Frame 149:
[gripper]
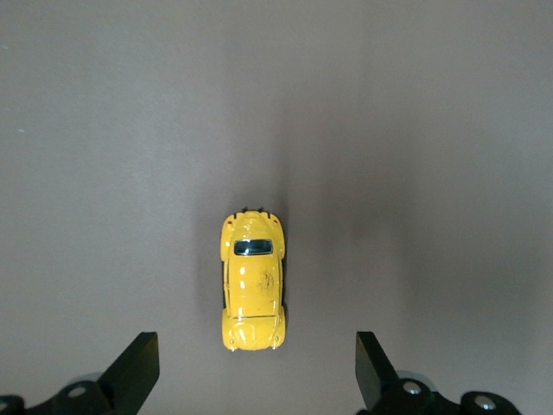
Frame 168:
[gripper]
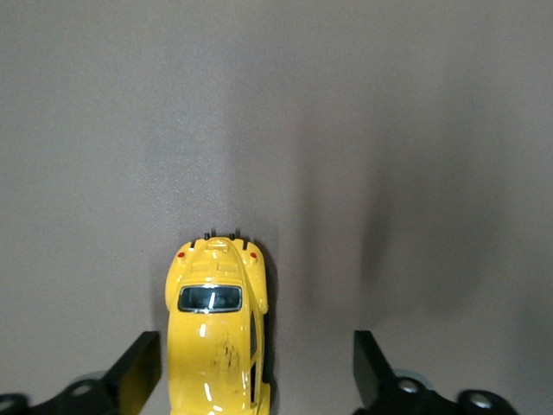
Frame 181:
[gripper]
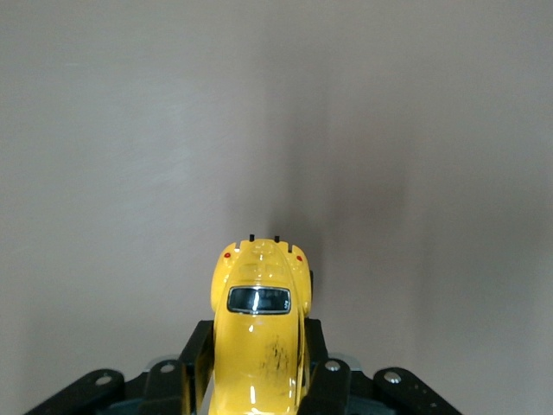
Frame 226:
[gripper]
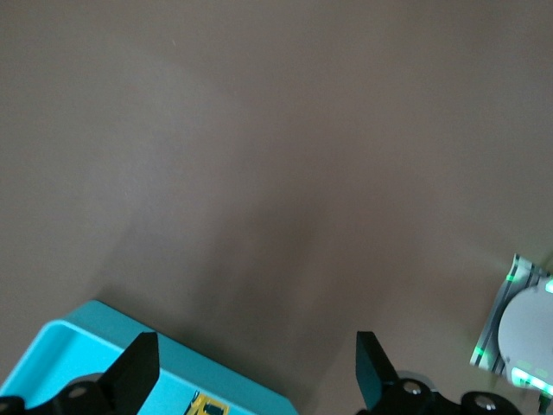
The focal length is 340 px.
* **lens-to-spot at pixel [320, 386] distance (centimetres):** 47.5
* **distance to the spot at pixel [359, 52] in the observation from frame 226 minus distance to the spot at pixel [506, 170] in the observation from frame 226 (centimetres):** -7.3
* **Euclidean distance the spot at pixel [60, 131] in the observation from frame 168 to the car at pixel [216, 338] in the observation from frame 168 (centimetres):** 12.4
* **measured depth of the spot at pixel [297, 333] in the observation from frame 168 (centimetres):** 17.2
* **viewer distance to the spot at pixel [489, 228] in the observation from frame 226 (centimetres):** 54.1
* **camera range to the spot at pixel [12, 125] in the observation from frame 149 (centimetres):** 22.7
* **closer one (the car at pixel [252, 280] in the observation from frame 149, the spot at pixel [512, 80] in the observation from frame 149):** car at pixel [252, 280] in the observation from frame 149
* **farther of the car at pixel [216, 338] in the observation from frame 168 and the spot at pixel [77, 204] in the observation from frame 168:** spot at pixel [77, 204] in the observation from frame 168
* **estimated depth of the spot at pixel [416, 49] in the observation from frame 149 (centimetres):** 25.2
